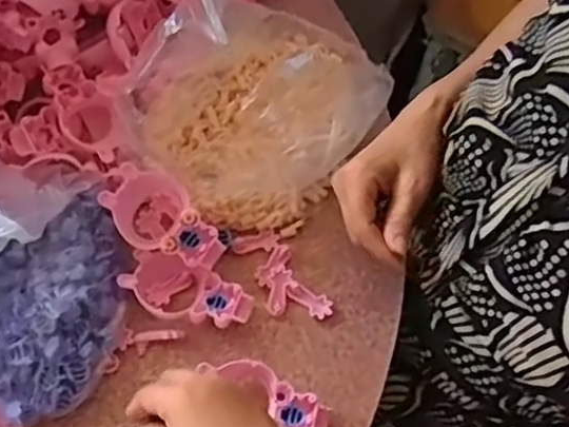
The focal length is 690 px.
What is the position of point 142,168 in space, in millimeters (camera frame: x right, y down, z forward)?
(-112, -36, 539)

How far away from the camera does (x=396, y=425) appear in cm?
61.3

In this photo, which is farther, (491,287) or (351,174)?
(351,174)

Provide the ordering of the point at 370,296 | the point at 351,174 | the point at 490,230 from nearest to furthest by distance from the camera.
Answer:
1. the point at 490,230
2. the point at 351,174
3. the point at 370,296

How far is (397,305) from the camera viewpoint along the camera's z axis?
573 millimetres

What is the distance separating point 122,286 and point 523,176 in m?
0.302

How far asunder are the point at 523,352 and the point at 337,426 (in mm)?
160

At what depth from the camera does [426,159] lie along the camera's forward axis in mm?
532

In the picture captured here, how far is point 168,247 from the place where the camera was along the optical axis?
542 millimetres

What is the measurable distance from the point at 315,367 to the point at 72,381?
0.188 metres

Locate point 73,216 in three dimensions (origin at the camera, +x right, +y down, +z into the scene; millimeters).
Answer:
(-171, 2, 548)

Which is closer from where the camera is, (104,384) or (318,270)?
(104,384)

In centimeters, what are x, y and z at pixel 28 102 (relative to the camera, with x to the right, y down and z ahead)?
(-22.9, -9.9, 60.5)

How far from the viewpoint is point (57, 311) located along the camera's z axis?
0.504 metres

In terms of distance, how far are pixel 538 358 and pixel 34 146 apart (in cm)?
41.9

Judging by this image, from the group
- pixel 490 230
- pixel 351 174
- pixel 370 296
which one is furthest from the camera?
pixel 370 296

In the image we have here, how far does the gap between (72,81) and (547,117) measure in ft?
1.276

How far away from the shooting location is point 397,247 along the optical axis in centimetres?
50.4

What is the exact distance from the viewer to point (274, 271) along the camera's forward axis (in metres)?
0.564

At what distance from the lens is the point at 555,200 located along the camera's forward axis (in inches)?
16.20

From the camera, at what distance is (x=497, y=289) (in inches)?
17.78

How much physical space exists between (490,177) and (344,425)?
21.5 cm

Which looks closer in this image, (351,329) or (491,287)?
(491,287)
